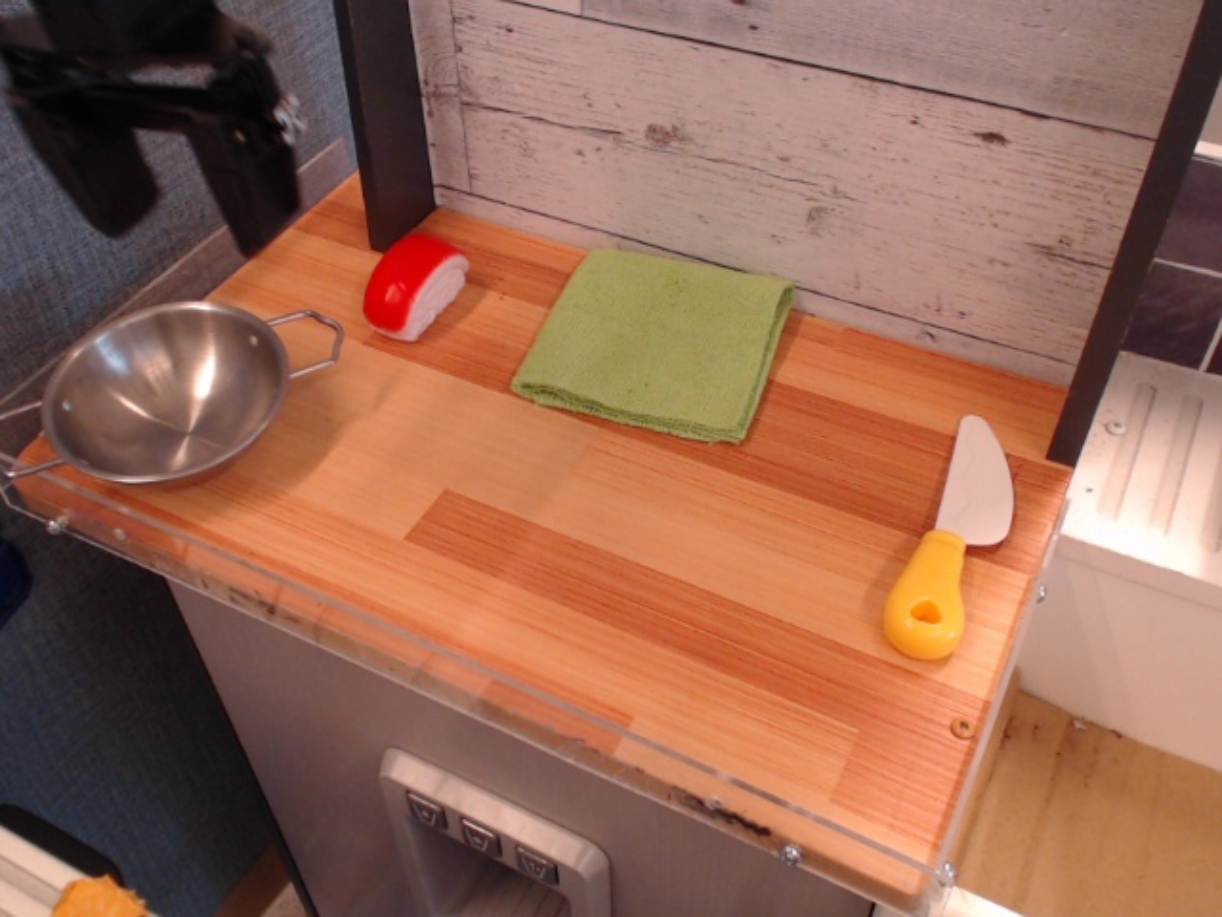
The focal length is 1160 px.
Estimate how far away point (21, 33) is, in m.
0.339
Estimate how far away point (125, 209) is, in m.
0.377
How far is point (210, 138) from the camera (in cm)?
32.2
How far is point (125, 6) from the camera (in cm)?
31.3
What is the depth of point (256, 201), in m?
0.338
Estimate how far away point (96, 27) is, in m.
0.313
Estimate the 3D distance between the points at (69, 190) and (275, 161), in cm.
6.9
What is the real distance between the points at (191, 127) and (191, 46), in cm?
2.1
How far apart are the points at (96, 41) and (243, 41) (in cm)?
4.2
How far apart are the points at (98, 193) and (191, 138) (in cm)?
6.1
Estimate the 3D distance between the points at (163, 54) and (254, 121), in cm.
2.8
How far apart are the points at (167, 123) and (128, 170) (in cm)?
4.6
